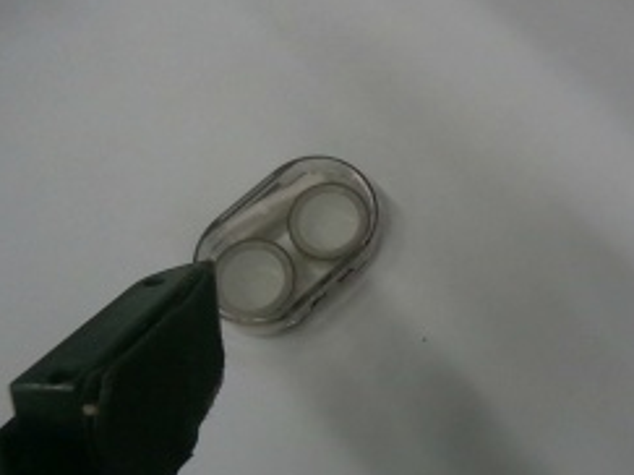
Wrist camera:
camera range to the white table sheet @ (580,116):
0.200 m
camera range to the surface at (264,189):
0.189 m
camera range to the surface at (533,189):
0.193 m
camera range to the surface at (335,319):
0.187 m
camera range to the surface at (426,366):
0.177 m
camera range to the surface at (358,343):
0.183 m
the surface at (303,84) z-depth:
0.222 m
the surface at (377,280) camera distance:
0.190 m
